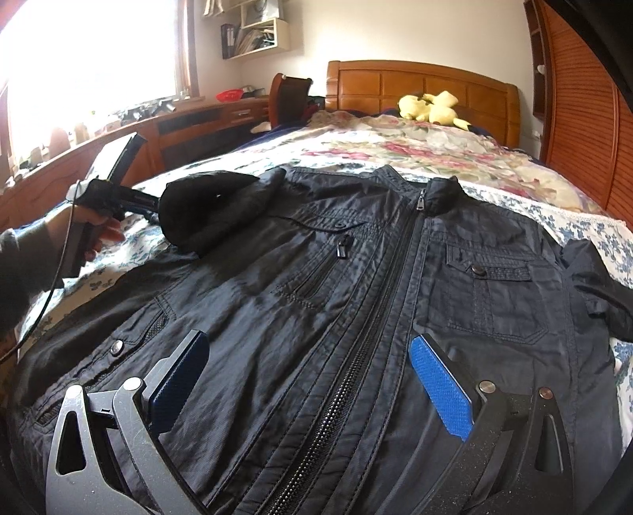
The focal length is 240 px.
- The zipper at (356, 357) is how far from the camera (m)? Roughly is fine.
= 0.14
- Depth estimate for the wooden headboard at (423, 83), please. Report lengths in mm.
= 1196
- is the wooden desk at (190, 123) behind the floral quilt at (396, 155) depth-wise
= yep
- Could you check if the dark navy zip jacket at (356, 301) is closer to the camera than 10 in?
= yep
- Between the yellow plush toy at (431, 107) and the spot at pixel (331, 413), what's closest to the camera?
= spot at pixel (331, 413)
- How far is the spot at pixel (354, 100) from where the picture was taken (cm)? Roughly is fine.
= 145
